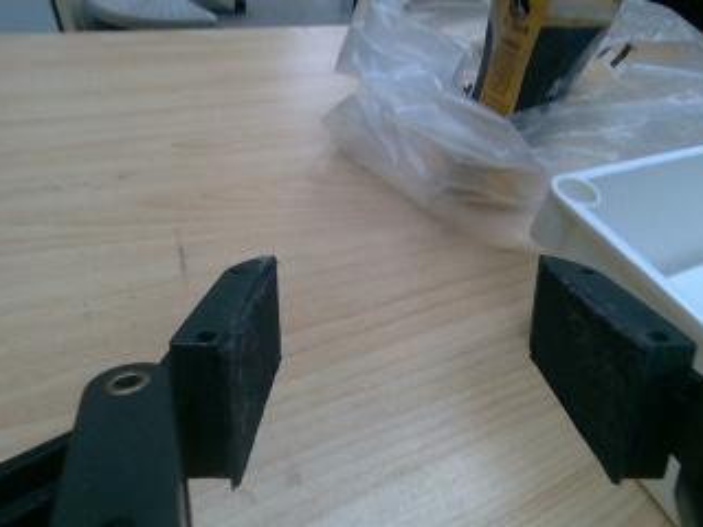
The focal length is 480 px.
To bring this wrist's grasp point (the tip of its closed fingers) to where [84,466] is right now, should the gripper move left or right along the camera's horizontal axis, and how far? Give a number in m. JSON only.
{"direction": "left", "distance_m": 0.040}

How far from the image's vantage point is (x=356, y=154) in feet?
0.991

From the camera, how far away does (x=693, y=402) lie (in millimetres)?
66

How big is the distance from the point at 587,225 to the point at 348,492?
0.422 feet

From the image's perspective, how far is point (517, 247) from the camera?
272 mm

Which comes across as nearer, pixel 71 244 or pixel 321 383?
pixel 321 383

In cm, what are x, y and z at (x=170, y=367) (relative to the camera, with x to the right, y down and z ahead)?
(-2.7, 1.5, 7.0)

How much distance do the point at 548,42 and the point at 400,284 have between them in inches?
5.30

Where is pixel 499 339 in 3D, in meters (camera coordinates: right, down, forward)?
(0.072, 0.037, 0.230)

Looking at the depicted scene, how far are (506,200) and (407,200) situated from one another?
6.5 centimetres

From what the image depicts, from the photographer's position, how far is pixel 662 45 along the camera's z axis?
1.164ft

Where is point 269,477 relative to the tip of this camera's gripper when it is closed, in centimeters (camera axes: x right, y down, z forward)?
(-4.1, 7.1, 6.0)

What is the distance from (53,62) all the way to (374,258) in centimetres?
29.7

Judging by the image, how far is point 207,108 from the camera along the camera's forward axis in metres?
0.339

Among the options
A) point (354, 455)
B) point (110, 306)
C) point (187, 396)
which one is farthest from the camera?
point (110, 306)

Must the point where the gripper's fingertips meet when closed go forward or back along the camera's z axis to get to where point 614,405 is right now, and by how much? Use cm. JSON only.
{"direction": "back", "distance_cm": 3.8}

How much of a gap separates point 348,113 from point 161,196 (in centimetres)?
11.9

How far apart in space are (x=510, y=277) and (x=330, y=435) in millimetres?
134

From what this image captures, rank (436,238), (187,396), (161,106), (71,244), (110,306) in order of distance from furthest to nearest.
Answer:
(161,106), (436,238), (71,244), (110,306), (187,396)

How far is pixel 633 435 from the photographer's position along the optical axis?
7.1 centimetres

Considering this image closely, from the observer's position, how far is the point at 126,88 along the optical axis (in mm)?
345

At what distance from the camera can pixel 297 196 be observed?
0.286 meters

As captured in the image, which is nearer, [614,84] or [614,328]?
[614,328]

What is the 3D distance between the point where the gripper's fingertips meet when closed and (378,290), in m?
0.128

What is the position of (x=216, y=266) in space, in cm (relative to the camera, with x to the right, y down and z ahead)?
(-6.8, 0.2, 24.0)

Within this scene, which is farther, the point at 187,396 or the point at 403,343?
the point at 403,343

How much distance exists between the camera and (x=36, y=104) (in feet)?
1.045
